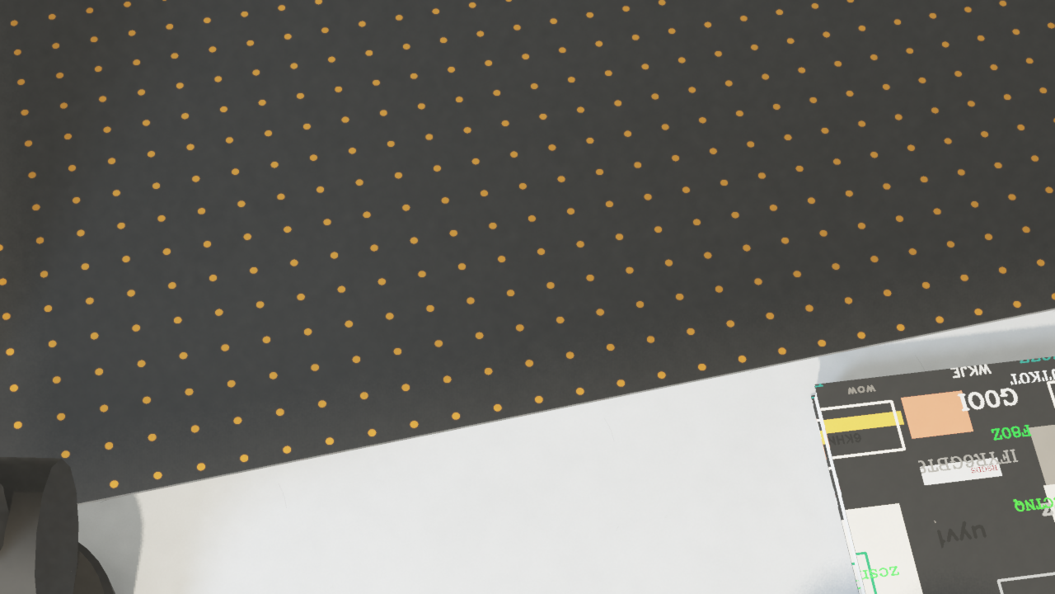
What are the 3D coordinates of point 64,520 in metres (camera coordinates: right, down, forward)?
(-0.212, 0.102, 0.862)

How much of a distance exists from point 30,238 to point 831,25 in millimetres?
950

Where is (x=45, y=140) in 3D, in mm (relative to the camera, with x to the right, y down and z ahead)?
(-541, -176, 2119)

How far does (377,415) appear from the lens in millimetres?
1948

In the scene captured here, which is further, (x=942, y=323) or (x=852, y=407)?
(x=942, y=323)

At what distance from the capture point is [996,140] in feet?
7.023

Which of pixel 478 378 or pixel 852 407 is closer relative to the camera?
pixel 852 407

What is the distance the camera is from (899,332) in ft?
6.593

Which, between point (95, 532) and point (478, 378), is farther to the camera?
point (478, 378)

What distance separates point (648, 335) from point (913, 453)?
1000 mm

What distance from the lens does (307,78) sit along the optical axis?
2.170m

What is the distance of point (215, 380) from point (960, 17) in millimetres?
973

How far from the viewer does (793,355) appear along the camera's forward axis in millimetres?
1992

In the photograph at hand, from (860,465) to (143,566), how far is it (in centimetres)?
38.0

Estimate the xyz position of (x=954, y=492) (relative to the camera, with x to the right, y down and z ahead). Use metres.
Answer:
(0.225, 0.103, 0.994)

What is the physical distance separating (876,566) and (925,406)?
10.0 centimetres

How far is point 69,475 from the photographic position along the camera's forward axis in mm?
869

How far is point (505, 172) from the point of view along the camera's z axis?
6.914ft

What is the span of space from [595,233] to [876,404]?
106.1 cm

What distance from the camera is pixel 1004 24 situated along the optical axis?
2228mm

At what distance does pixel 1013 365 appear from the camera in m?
1.034
